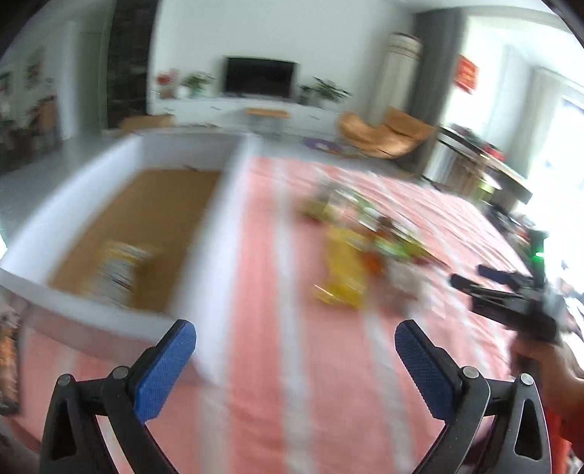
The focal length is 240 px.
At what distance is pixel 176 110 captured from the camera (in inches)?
92.44

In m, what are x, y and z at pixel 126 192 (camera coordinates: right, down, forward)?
(-0.351, -0.102, 0.410)

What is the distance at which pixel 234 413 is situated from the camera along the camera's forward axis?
174 millimetres

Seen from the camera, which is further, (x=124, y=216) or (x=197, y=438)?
(x=124, y=216)

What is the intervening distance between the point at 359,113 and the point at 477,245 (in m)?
2.776

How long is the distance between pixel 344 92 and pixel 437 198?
8.284 feet

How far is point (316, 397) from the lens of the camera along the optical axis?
20.1 centimetres

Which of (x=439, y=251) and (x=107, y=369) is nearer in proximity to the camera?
(x=107, y=369)

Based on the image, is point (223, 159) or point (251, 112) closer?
point (223, 159)

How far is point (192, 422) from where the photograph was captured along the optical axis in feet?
0.511

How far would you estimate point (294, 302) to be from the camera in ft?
0.960

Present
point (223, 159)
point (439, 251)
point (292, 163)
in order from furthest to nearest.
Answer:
point (292, 163) > point (223, 159) > point (439, 251)

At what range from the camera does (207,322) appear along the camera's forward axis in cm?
18.3

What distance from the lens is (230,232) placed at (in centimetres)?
31.9

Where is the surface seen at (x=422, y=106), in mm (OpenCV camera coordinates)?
(1474, -1538, 2122)

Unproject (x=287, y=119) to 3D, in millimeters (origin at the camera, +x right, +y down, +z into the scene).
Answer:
(-62, -1421, 2601)

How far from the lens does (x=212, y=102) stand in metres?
2.366

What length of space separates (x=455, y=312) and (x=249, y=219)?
395 mm

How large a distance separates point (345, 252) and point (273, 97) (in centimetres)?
281.6

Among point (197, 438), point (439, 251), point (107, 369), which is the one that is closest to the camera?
point (197, 438)

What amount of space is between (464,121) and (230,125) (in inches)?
108.32

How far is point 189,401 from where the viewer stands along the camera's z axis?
172 millimetres

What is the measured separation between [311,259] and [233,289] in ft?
0.426
